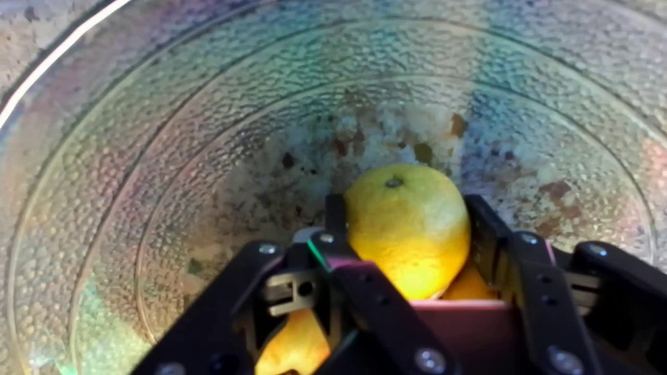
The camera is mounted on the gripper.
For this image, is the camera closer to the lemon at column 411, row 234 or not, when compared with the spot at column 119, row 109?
no
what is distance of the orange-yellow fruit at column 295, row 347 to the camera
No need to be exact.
about 0.13 m
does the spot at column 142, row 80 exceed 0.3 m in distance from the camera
no
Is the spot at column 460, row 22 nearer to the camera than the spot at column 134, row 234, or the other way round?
the spot at column 460, row 22
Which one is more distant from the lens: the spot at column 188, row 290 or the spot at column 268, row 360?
the spot at column 188, row 290
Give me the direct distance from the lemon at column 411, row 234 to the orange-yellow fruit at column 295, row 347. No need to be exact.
about 0.06 m
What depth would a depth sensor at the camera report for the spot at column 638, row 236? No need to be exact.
about 0.19 m
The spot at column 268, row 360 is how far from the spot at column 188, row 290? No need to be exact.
about 0.10 m
